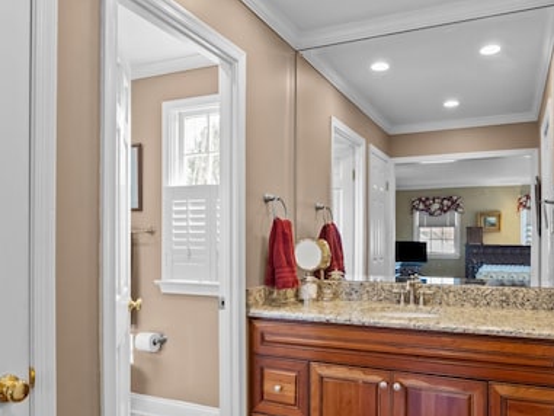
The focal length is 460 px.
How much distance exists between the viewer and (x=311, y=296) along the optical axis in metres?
2.68

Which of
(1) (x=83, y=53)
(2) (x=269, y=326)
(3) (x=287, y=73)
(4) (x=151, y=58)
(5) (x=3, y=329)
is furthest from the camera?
(4) (x=151, y=58)

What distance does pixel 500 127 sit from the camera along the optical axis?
2505mm

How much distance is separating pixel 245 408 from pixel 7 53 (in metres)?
1.80

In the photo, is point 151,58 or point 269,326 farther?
point 151,58

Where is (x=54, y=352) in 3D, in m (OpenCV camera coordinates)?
(-0.63, 0.42, 1.33)

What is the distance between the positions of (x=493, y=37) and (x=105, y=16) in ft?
6.42

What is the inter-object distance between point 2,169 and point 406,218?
6.79ft

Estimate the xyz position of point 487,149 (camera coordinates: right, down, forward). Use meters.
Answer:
(1.17, -0.32, 2.51)

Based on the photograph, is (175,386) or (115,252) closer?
(115,252)

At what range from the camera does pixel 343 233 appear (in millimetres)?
2836

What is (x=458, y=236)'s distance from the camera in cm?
250

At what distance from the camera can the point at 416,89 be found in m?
2.74

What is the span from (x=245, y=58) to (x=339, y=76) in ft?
2.53

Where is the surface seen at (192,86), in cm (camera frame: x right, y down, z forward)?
(-59, -86, 341)

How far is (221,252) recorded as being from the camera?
2.30m

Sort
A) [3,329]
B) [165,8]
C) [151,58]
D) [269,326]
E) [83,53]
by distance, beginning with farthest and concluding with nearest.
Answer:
[151,58] > [269,326] > [165,8] > [83,53] > [3,329]

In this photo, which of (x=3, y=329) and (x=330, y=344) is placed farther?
(x=330, y=344)

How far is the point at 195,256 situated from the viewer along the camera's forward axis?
10.7 feet

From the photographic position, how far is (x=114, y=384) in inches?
61.1

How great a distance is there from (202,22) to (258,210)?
927 millimetres

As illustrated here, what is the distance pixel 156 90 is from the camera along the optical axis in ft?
11.6

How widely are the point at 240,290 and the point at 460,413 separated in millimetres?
1137
